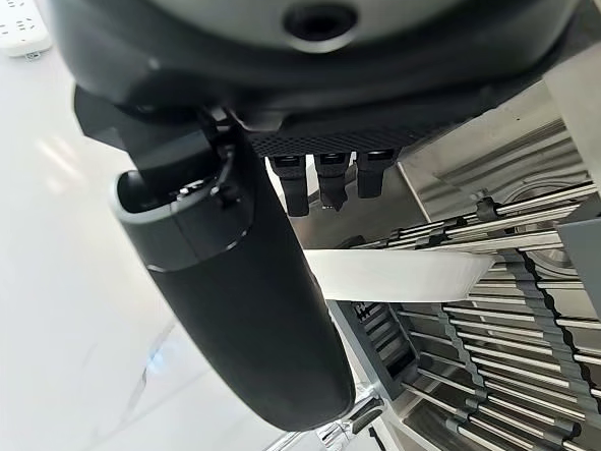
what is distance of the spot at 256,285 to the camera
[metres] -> 0.062 metres
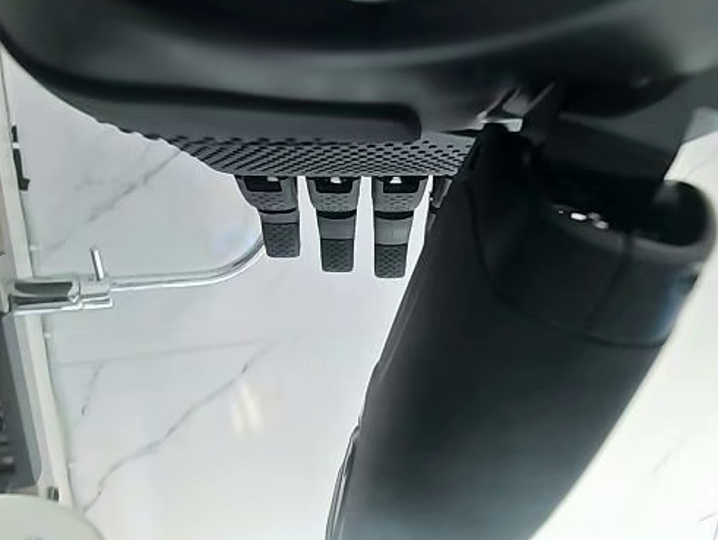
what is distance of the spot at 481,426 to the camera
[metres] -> 0.060 metres
